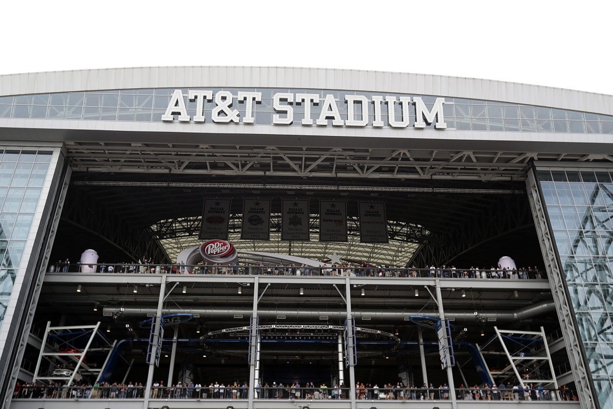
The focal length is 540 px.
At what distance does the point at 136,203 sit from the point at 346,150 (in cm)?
2387

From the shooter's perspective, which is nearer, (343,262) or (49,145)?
(49,145)

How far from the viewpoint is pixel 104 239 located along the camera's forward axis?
2060 inches

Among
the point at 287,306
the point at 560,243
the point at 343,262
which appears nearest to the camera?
the point at 560,243

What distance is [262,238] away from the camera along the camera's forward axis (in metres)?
45.0

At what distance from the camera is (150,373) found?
3431cm

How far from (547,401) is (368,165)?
66.0 feet

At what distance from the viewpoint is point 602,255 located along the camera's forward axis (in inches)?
1433

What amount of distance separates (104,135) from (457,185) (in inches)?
1192

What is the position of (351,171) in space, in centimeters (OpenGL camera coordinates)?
(369, 273, -4431)

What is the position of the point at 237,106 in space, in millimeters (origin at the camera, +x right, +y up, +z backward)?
(-4815, 6841, -37781)

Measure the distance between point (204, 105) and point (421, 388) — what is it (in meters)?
23.7

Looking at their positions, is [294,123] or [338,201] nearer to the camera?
[294,123]

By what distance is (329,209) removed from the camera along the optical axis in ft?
152

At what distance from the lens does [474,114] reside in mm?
38438

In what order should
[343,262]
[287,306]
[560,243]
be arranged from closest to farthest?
[560,243] < [287,306] < [343,262]

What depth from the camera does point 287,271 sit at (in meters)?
39.7

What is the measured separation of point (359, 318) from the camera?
135ft

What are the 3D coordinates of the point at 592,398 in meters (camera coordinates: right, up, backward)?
(16.87, -11.42, -32.00)

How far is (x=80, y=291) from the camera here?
39.4 m

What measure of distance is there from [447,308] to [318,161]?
51.7 ft

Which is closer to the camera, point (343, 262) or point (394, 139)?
point (394, 139)

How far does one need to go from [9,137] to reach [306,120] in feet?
67.6
